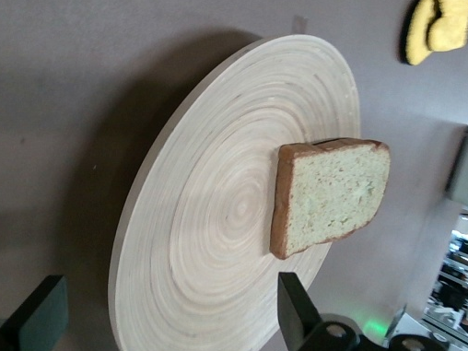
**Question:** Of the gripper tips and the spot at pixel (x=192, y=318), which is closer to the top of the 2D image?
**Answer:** the gripper tips

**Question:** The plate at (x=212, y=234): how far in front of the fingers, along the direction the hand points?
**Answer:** 13.0 cm

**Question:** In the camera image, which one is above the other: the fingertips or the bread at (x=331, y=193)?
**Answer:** the bread at (x=331, y=193)

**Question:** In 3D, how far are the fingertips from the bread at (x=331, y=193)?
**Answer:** 23.8 cm

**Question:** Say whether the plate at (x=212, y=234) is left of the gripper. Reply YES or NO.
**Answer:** NO

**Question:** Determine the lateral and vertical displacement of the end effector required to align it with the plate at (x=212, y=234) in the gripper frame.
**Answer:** right: 2.3 cm and down: 2.2 cm

